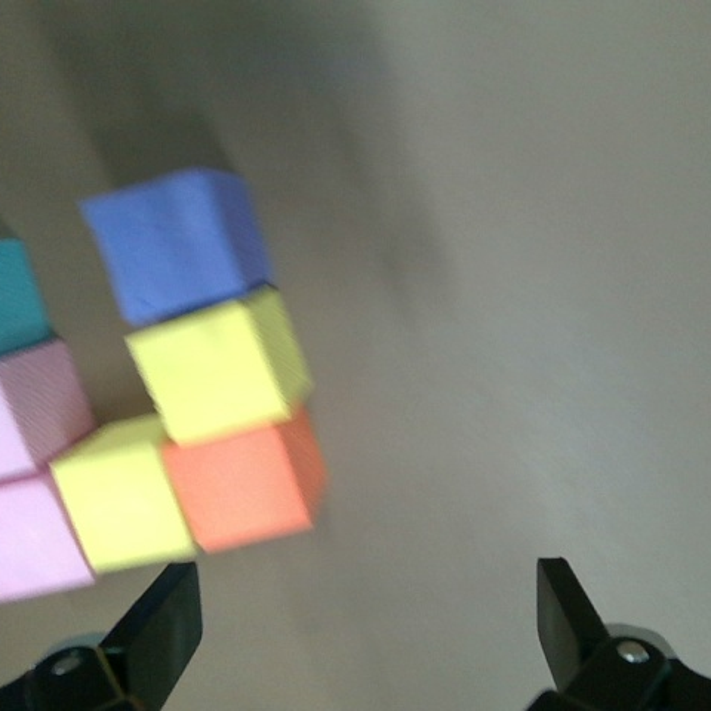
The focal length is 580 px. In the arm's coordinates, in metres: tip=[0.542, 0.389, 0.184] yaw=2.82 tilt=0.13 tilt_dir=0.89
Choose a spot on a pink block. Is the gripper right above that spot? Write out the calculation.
Pink block: at (5, 415)
Spot straight below the gripper: (400, 384)
Gap right in the picture ≈ -0.204 m
Gap up in the picture ≈ 0.001 m
Picture right, in the arm's axes = (cos(yaw), sin(yaw)) = (cos(2.82), sin(2.82)) = (-0.949, 0.316)
Picture up, in the arm's axes = (-sin(yaw), cos(yaw)) = (-0.316, -0.949)
Move = gap right * picture right + gap up * picture up = -0.204 * (-0.949, 0.316) + 0.001 * (-0.316, -0.949) = (0.193, -0.065) m
Target = tip + move = (0.542, 0.389) + (0.193, -0.065) = (0.735, 0.324) m
Length of the move = sqrt(0.193^2 + (-0.065)^2) = 0.204 m
Lined up (within 0.02 m)? 0.204 >= 0.02, so no
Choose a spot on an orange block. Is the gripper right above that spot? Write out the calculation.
Orange block: at (248, 488)
Spot straight below the gripper: (400, 384)
Gap right in the picture ≈ -0.078 m
Gap up in the picture ≈ -0.040 m
Picture right, in the arm's axes = (cos(yaw), sin(yaw)) = (cos(2.82), sin(2.82)) = (-0.949, 0.316)
Picture up, in the arm's axes = (-sin(yaw), cos(yaw)) = (-0.316, -0.949)
Move = gap right * picture right + gap up * picture up = -0.078 * (-0.949, 0.316) + (-0.040) * (-0.316, -0.949) = (0.087, 0.013) m
Target = tip + move = (0.542, 0.389) + (0.087, 0.013) = (0.629, 0.402) m
Length of the move = sqrt(0.087^2 + 0.013^2) = 0.088 m
Lined up (within 0.02 m)? 0.088 >= 0.02, so no
